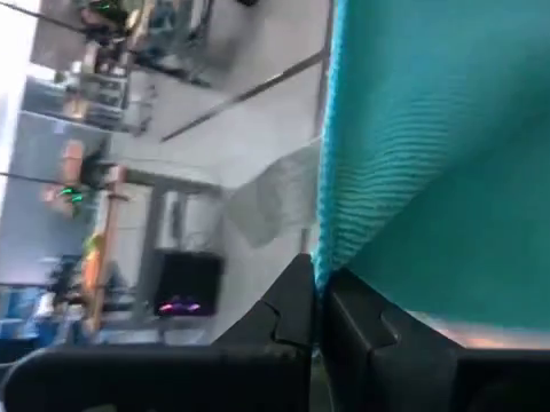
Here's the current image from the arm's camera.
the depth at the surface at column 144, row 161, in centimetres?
Around 379.8 cm.

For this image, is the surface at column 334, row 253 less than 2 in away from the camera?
no

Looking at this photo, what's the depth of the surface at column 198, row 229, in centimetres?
Around 294.6 cm.

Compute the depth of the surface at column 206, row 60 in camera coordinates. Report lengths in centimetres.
It's 317.2 cm away.

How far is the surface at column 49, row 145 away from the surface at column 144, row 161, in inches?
Straight line: 32.6 in.

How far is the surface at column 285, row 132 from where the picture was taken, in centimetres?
226.5 cm.

